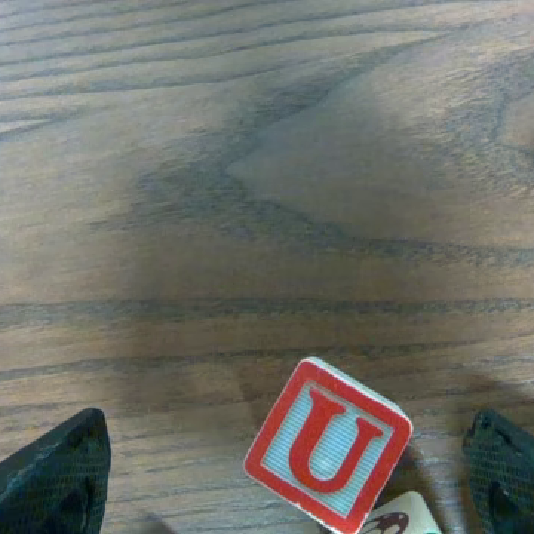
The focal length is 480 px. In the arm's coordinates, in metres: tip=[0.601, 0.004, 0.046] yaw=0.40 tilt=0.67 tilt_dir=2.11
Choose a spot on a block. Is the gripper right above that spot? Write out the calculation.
Block: pixel (334, 435)
Going straight down, the gripper lands at: (287, 427)
Offset right in the picture: about 0.010 m
Offset up in the picture: about -0.001 m
Picture right, in the arm's axes = (cos(yaw), sin(yaw)) = (cos(0.40), sin(0.40)) = (0.921, 0.389)
Picture up, in the arm's axes = (-sin(yaw), cos(yaw)) = (-0.389, 0.921)
Move = offset right * picture right + offset up * picture up = 0.010 * (0.921, 0.389) + (-0.001) * (-0.389, 0.921) = (0.010, 0.003) m
Goal = tip + move = (0.601, 0.004) + (0.010, 0.003) = (0.611, 0.007) m
Length of the move = sqrt(0.010^2 + 0.003^2) = 0.010 m
Lined up (within 0.02 m)? 0.010 < 0.02, so yes
